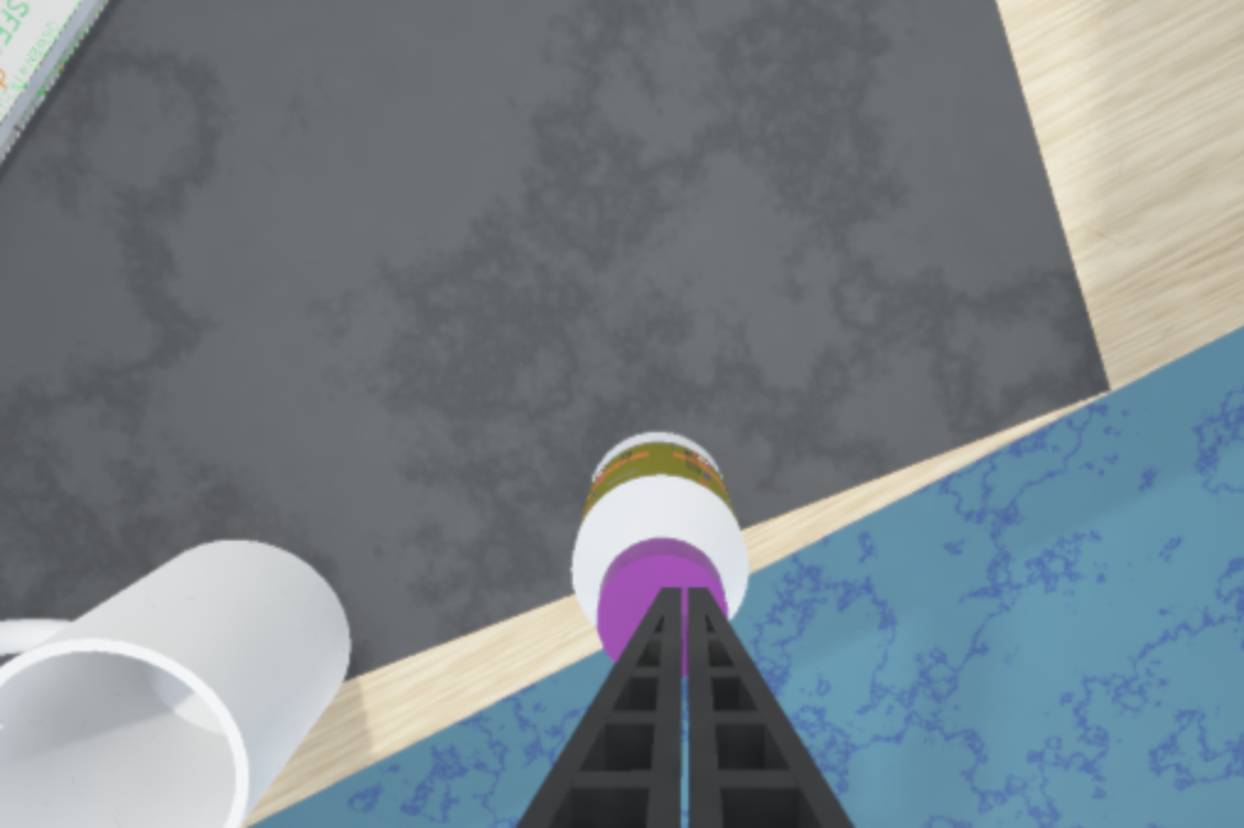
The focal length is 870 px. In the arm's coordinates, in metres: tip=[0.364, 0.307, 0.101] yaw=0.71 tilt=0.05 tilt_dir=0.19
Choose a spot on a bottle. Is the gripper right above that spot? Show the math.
Bottle: pixel (655, 536)
Going straight down, the gripper lands at: (678, 558)
Offset right in the picture ≈ -0.005 m
Offset up in the picture ≈ 0.000 m
Picture right, in the arm's axes = (cos(yaw), sin(yaw)) = (cos(0.71), sin(0.71)) = (0.758, 0.652)
Picture up, in the arm's axes = (-sin(yaw), cos(yaw)) = (-0.652, 0.758)
Move = offset right × picture right + offset up × picture up = -0.005 × (0.758, 0.652) + 0.000 × (-0.652, 0.758) = (-0.004, -0.003) m
Goal = tip + move = (0.364, 0.307) + (-0.004, -0.003) = (0.360, 0.304) m
Distance to move = √((-0.004)² + (-0.003)²) = 0.005 m
Lined up (within 0.02 m)? 0.005 < 0.02, so yes
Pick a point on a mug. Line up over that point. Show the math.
Mug: pixel (131, 733)
Going straight down, the gripper lands at: (678, 558)
Offset right in the picture ≈ -0.170 m
Offset up in the picture ≈ -0.083 m
Picture right, in the arm's axes = (cos(yaw), sin(yaw)) = (cos(0.71), sin(0.71)) = (0.758, 0.652)
Picture up, in the arm's axes = (-sin(yaw), cos(yaw)) = (-0.652, 0.758)
Move = offset right × picture right + offset up × picture up = -0.170 × (0.758, 0.652) + (-0.083) × (-0.652, 0.758) = (-0.075, -0.174) m
Goal = tip + move = (0.364, 0.307) + (-0.075, -0.174) = (0.289, 0.133) m
Distance to move = √((-0.075)² + (-0.174)²) = 0.189 m
Lined up already (within 0.02 m)? 0.189 ≥ 0.02, so no
